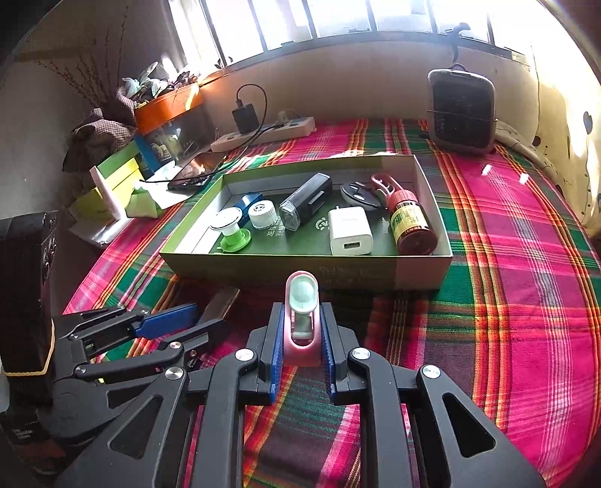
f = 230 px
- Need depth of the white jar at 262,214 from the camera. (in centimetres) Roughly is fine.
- It's 22 centimetres away.
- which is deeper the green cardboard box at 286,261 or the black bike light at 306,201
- The more distant is the black bike light.
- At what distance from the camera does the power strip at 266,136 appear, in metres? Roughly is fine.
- About 0.46 metres.
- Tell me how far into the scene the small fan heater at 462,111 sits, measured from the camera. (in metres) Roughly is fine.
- About 0.23 metres.
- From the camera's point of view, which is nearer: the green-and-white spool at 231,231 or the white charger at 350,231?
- I'd say the white charger.
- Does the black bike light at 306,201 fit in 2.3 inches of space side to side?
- Yes.
